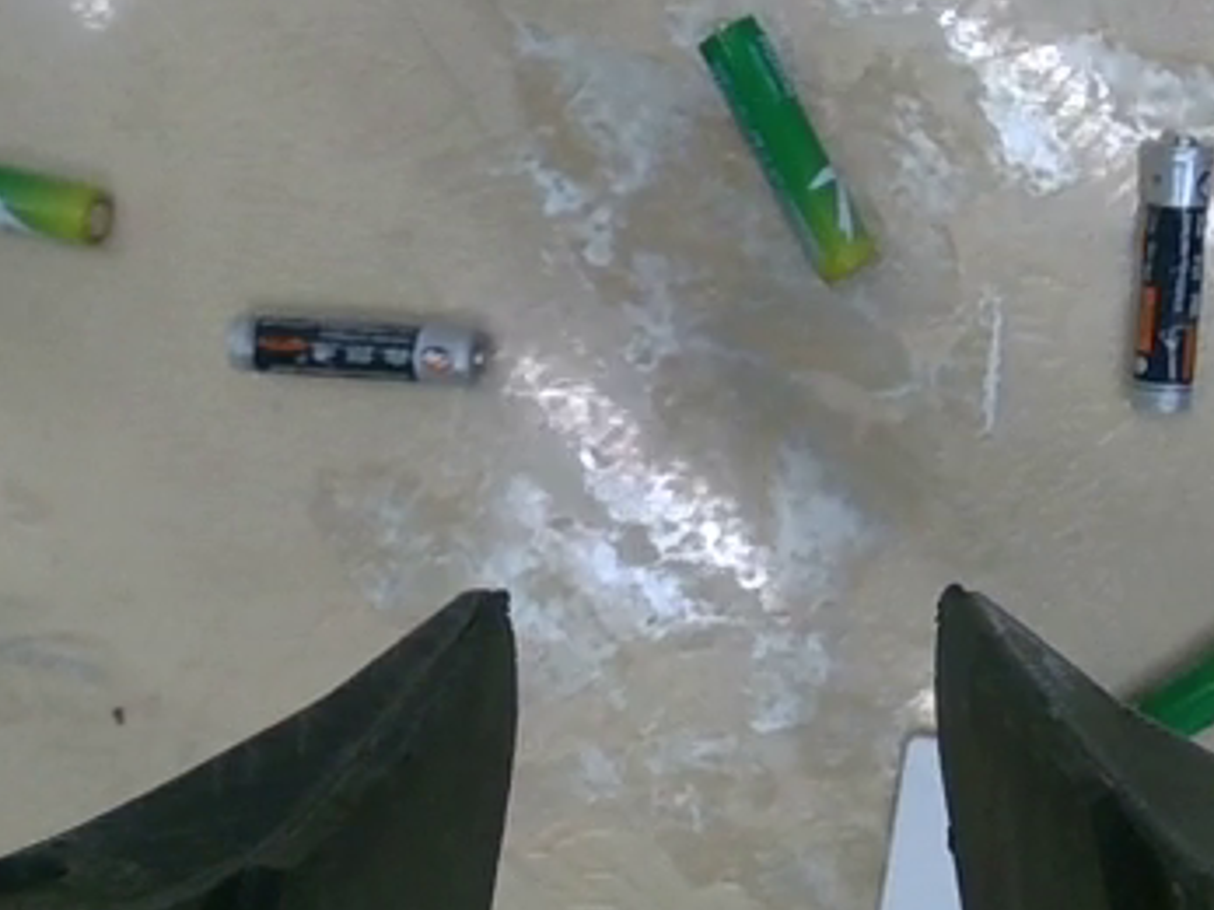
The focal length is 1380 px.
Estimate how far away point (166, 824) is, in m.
0.084
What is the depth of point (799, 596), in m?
0.244
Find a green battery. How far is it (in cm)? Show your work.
Location: (743, 57)
Opposite edges: (725, 30), (853, 271)
Size in pixels = √((853 - 725)² + (271 - 30)²) = 273 px
Physical size ≈ 4.2 cm
Depth = focal length · physical size / size in pixels = 1380 · 4.2 / 273 = 21.2 cm
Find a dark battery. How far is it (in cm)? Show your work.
Location: (1177, 162)
Opposite edges: (1158, 411), (1177, 139)
Size in pixels = √((1177 - 1158)² + (411 - 139)²) = 273 px
Physical size ≈ 4.3 cm
Depth = focal length · physical size / size in pixels = 1380 · 4.3 / 273 = 21.7 cm
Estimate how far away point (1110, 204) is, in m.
0.223
